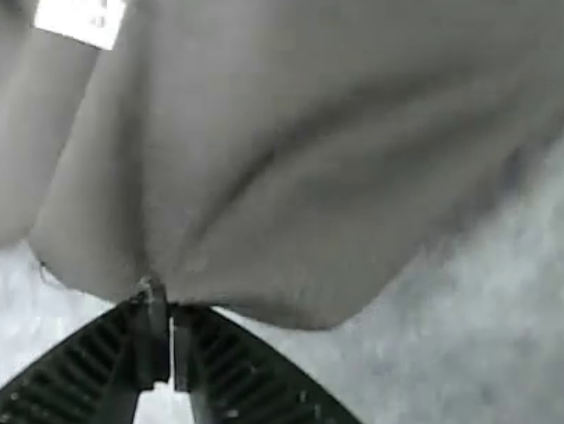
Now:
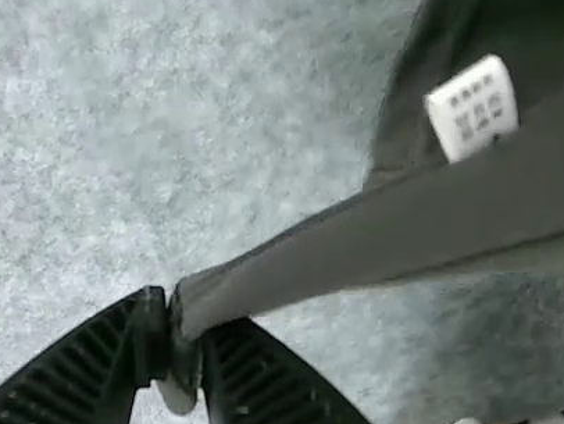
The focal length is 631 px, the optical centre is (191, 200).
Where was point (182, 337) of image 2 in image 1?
moved
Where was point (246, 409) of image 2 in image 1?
on the gripper
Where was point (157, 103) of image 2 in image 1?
out of view
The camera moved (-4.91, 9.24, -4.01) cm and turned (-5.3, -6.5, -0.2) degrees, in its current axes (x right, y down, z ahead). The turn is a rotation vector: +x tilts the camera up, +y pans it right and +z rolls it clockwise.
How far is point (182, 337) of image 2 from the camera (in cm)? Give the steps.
In image 1: it moved, so can't triangulate
Depth by eye ~ 12.0 cm
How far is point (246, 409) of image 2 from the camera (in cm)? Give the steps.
In image 1: it moves with the camera, so can't triangulate
Depth by eye ~ 9.6 cm
